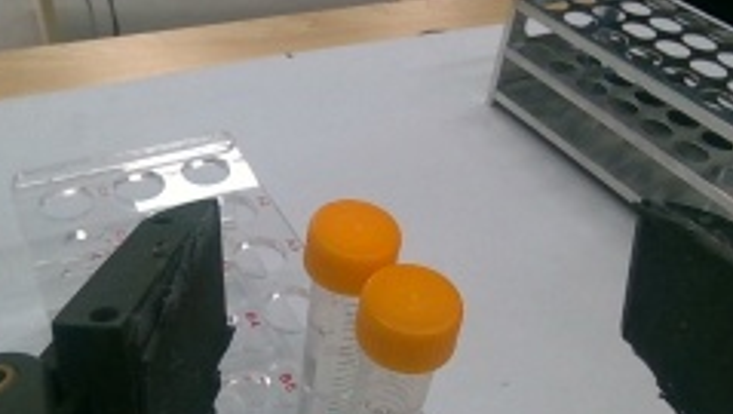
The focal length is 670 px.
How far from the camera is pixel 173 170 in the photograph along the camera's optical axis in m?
0.237

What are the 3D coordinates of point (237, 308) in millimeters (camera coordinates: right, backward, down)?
(-38, -193, 30)

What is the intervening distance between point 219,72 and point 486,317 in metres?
0.243

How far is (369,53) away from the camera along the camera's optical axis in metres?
0.477

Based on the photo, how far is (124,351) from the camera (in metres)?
0.069

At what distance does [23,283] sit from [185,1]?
198.8 cm

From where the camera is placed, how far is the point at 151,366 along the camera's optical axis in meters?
0.073

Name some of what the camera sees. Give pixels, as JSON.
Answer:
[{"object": "clear plastic rack", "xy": [170, 197]}]

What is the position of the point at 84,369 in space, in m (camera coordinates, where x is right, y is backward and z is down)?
(-0.030, -0.070, 0.017)

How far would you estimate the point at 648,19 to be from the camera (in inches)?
15.42

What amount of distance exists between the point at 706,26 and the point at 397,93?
186 millimetres

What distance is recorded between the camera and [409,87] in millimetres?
445

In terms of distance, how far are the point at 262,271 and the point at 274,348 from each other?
1.21 inches

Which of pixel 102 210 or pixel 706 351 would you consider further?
pixel 102 210

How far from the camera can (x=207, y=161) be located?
0.801ft

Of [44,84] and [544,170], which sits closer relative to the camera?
[544,170]

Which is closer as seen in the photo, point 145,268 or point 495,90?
point 145,268

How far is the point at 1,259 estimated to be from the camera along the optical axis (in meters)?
0.288
